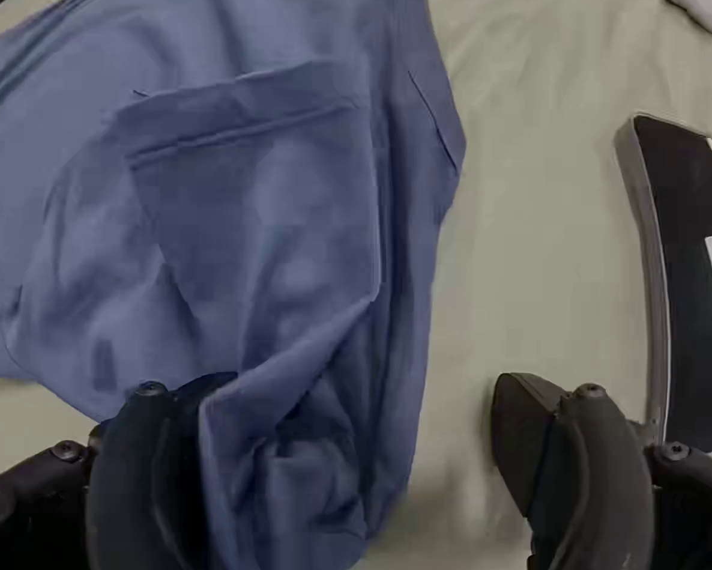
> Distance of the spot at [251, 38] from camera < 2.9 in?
No
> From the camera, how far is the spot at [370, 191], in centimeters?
Approx. 10.7 cm
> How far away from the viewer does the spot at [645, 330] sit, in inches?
Approx. 4.0 in
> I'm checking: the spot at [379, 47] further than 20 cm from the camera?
No
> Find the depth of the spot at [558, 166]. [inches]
Approx. 4.8 in
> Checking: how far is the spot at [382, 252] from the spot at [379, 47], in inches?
Approx. 4.5 in
